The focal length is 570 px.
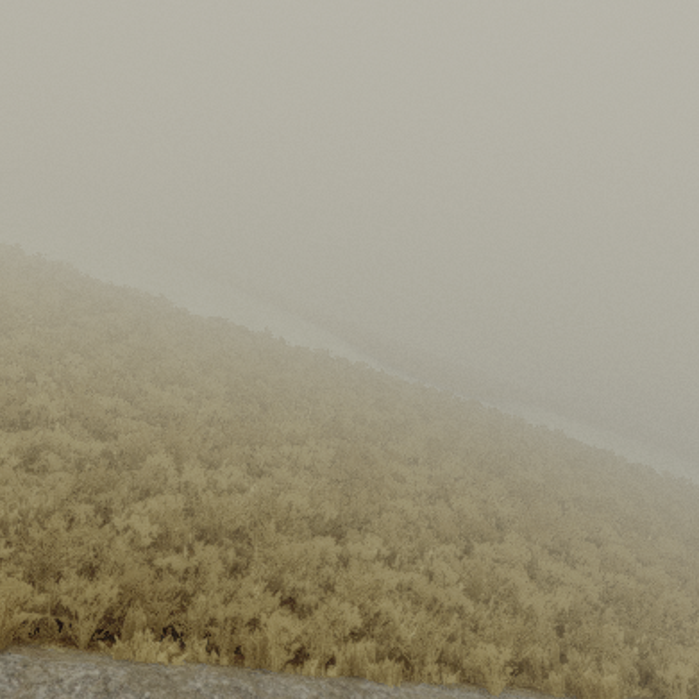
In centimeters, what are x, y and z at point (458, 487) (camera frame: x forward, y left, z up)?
(1327, -261, -333)

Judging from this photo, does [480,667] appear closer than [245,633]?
No

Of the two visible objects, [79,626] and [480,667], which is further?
[480,667]

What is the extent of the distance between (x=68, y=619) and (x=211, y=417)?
8156 millimetres

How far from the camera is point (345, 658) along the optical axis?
5.58 metres

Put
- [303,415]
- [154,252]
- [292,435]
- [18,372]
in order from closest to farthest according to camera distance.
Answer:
[18,372] < [292,435] < [303,415] < [154,252]

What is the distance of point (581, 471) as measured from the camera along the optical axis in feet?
69.6

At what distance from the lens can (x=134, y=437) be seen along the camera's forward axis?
9.07m

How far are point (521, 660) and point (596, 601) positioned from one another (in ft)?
11.7

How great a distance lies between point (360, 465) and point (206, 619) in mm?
6460

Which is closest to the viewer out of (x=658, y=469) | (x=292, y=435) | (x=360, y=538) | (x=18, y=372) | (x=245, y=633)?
(x=245, y=633)

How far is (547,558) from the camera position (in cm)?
1062

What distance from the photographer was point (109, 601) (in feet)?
17.6

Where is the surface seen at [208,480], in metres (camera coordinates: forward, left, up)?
(8.64, 2.14, -2.03)

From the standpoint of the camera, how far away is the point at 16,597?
4.54 meters

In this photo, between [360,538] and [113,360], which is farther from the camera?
[113,360]

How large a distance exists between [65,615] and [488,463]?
14.5 meters
